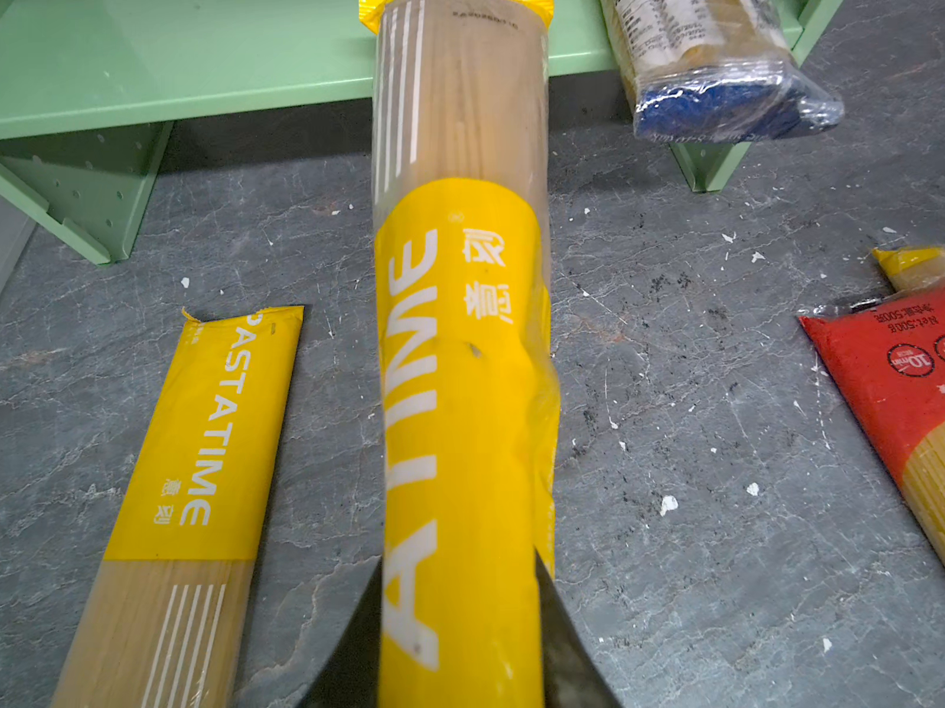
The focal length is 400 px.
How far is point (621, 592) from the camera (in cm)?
21.5
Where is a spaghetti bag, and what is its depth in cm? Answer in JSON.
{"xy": [157, 640], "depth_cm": 19.2}
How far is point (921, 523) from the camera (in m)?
0.22
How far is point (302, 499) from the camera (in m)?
0.24
